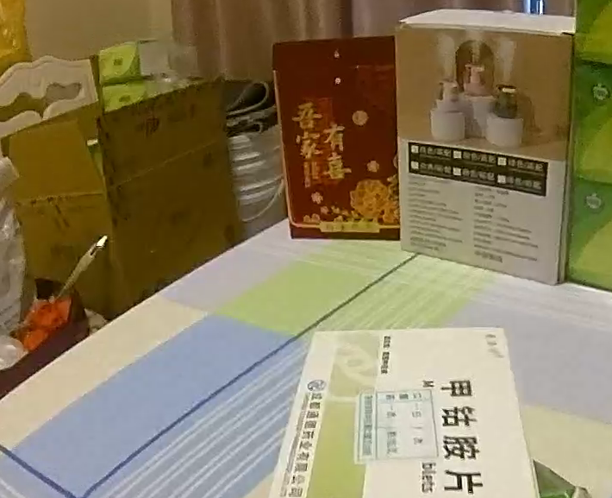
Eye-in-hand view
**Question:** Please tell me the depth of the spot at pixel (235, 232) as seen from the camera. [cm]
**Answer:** 140.6 centimetres

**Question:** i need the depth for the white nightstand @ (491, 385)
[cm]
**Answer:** This photo doesn't show any white nightstand.

